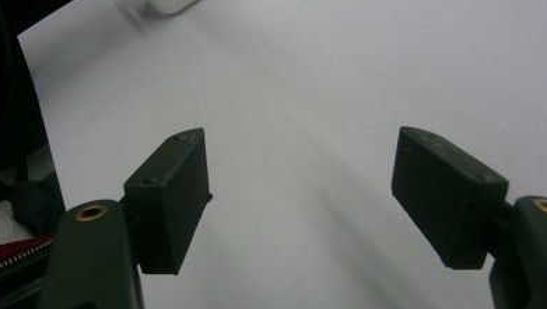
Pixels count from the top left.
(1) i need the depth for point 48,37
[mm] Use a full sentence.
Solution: Measured from the camera, point 48,37 is 414 mm away.
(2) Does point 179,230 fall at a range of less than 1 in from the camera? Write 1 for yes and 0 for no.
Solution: 0
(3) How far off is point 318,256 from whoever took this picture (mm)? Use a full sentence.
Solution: The z-distance from the camera to point 318,256 is 152 mm.
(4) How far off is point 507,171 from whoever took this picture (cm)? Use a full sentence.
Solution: Relative to the camera, point 507,171 sits at a depth of 14.7 cm.
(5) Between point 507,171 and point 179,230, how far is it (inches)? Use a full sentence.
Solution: The actual distance between point 179,230 and point 507,171 is close to 6.1 in.
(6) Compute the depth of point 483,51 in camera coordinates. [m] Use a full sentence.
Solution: Seen from the camera, point 483,51 lies at a depth of 0.191 m.
